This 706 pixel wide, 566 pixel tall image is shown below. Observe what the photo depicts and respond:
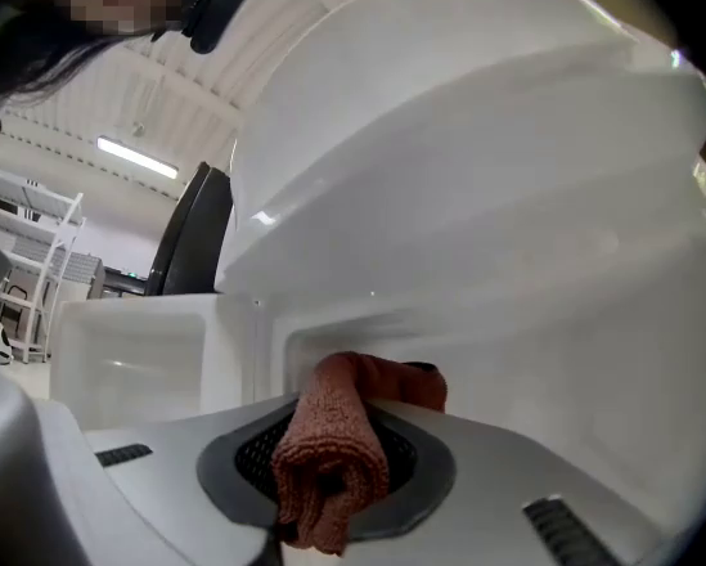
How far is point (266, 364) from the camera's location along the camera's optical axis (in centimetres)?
11.1

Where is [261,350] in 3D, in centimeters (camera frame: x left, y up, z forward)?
(5.9, -4.4, 11.4)

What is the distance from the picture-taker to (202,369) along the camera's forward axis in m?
0.101

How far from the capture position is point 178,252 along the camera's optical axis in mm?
452

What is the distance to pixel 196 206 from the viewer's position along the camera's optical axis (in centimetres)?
52.1

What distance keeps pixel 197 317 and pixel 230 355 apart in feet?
0.133

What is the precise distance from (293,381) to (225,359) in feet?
0.158

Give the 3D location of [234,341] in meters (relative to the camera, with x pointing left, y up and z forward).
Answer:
(0.079, -0.039, 0.112)

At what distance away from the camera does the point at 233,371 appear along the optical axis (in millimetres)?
105

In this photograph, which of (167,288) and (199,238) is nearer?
(167,288)

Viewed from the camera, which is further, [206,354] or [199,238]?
[199,238]

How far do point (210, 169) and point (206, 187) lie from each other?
4.08 inches

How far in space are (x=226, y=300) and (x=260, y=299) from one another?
2.7 centimetres

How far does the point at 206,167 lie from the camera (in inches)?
23.01

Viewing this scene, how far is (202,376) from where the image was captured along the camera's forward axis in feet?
0.324

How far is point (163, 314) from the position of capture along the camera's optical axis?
10.9cm

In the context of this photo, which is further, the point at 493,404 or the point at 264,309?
the point at 493,404

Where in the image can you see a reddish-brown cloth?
(329, 457)
